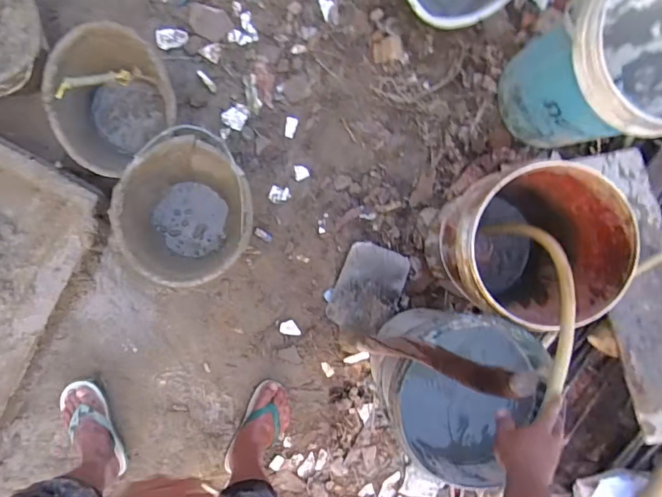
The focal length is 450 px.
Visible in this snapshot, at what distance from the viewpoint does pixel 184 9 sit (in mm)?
1153

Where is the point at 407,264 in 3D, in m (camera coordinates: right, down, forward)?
(0.191, 0.044, 1.175)

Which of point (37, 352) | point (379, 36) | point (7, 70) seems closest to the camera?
point (7, 70)

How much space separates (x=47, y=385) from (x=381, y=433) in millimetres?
855

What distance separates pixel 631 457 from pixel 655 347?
1.050 ft

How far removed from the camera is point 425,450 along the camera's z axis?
0.894m

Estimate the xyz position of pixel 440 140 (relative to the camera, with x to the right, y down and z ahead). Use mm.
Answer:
(274, -274, 1200)

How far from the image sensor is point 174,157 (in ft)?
3.279

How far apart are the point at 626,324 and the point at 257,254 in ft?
2.830

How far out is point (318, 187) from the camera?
118.8 cm

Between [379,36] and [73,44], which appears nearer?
[73,44]

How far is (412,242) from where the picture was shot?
1.203m

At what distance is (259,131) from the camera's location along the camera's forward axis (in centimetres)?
116.2

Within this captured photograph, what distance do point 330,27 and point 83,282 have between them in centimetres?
88.9

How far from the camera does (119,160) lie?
113.7cm

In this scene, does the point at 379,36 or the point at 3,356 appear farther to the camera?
the point at 379,36

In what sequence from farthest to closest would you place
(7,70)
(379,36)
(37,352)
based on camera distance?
(379,36) → (37,352) → (7,70)

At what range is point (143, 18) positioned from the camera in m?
1.143

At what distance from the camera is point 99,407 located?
3.440 ft

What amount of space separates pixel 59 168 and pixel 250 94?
490mm

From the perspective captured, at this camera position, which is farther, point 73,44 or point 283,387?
point 283,387

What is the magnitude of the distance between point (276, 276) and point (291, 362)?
229mm

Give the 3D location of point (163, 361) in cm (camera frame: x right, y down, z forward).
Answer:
(-43.3, 29.1, 113.0)
